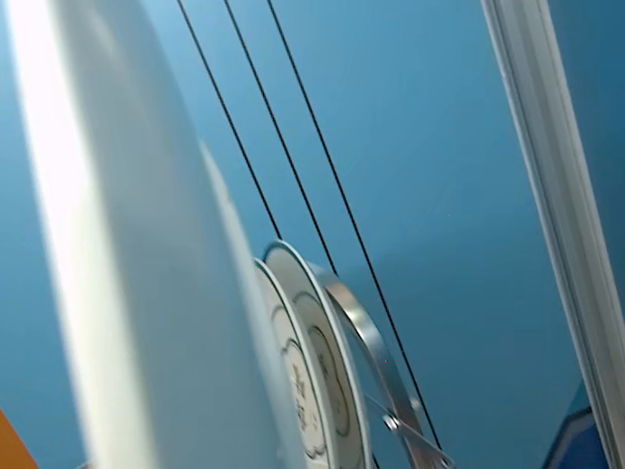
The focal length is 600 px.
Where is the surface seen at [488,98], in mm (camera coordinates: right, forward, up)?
(168, 594, 118)

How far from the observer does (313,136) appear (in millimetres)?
583

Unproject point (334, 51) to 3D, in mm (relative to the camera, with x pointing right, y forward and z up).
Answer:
(20, 570, 151)

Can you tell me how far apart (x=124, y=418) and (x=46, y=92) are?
1.20 inches

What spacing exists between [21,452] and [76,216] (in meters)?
0.652

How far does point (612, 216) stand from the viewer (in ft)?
1.828

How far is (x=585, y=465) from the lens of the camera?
68.9 centimetres

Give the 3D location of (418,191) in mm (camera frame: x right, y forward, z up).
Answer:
(104, 604, 36)

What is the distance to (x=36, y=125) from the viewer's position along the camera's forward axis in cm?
6.0

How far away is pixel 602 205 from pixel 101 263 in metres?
0.591

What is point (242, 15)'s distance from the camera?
21.88 inches

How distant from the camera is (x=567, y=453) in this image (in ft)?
2.241

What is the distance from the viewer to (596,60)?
1.635ft

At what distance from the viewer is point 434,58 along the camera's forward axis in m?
0.582

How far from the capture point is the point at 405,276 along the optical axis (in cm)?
61.9
